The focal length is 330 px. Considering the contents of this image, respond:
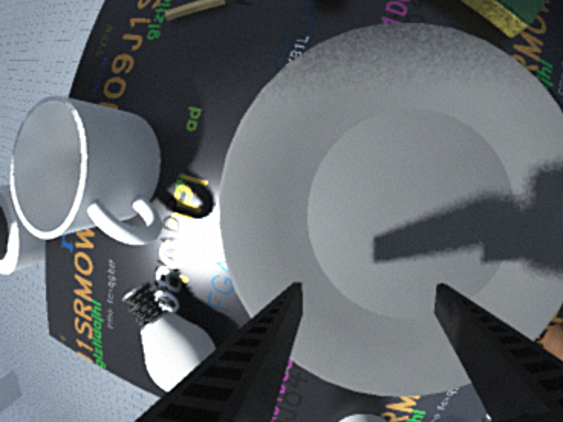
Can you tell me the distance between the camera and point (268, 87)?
0.18m

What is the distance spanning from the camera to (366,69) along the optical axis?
0.18m

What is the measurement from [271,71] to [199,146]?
0.07m

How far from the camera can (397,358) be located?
0.634 feet

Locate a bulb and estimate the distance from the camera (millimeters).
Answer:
(167, 338), 195 millimeters

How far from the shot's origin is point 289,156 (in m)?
0.20

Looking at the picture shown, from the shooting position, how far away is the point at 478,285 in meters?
0.19

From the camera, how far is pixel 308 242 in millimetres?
207

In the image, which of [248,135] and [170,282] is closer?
[248,135]

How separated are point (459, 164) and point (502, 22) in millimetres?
110

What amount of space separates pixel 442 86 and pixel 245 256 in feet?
0.53

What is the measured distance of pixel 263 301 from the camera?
201mm

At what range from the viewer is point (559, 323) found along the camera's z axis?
176 millimetres

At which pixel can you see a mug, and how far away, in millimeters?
(106, 173), 172 millimeters

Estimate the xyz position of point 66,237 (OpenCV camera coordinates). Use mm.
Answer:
(-199, 18, 257)

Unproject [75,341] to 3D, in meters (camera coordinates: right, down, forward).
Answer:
(-0.216, 0.120, 0.270)

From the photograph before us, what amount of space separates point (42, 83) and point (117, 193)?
181.5 cm

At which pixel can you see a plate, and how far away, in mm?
(401, 201), 194 mm
